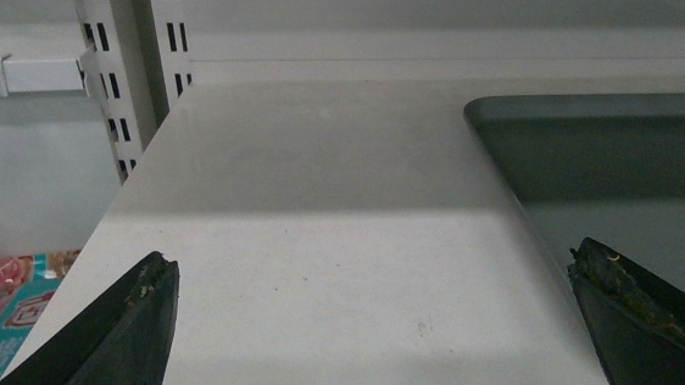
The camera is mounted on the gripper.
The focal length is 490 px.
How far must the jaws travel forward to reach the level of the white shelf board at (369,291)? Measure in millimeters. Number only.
99
